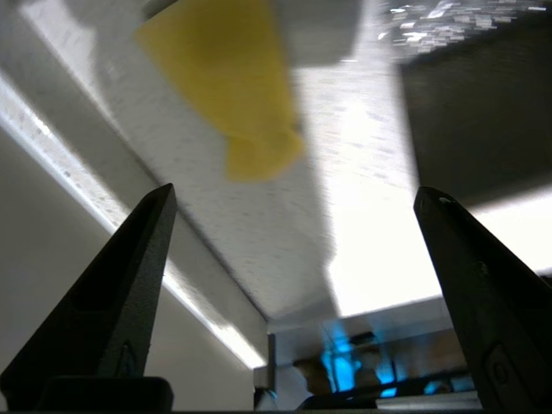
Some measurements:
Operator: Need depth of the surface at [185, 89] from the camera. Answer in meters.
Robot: 0.199
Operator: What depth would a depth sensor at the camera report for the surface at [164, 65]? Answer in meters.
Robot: 0.190
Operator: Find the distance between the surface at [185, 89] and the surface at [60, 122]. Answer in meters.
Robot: 0.064
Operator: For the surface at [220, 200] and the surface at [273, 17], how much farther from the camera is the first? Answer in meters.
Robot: 0.075
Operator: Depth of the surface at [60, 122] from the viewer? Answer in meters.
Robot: 0.183
